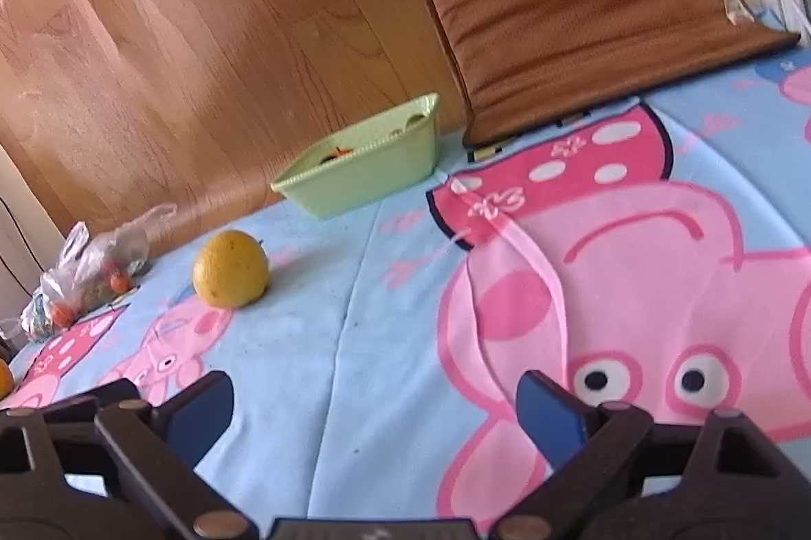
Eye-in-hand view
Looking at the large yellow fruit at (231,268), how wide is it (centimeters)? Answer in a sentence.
The physical width of the large yellow fruit at (231,268) comes out to 6.5 cm.
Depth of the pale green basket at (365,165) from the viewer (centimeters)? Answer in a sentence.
Looking through the camera, the pale green basket at (365,165) is about 44.8 cm away.
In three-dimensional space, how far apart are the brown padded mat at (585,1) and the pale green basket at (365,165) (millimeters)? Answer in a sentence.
The brown padded mat at (585,1) and the pale green basket at (365,165) sit about 326 mm from each other.
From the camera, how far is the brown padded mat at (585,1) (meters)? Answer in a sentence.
In this image, the depth of the brown padded mat at (585,1) is roughly 0.491 m.
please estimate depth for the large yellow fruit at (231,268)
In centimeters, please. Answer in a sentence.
The z-distance from the camera to the large yellow fruit at (231,268) is 38.4 cm.
